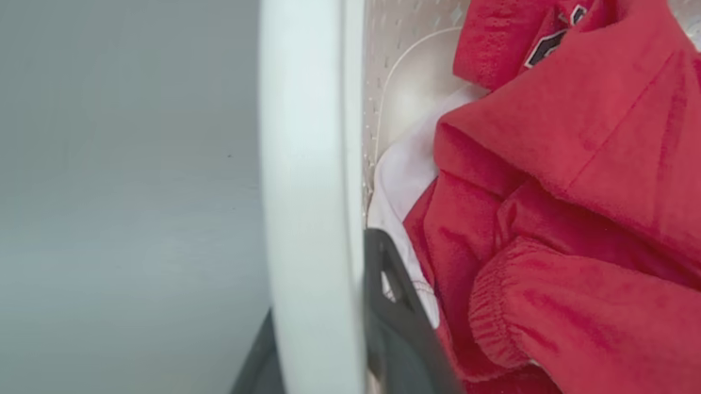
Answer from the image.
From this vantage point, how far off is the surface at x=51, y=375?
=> 23.3 cm
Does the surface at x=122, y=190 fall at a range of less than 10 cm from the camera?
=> nope
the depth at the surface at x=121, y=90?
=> 23.9 cm
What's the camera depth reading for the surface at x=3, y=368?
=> 23.1 cm
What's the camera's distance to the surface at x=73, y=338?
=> 23.6 cm
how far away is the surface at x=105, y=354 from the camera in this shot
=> 23.4 cm
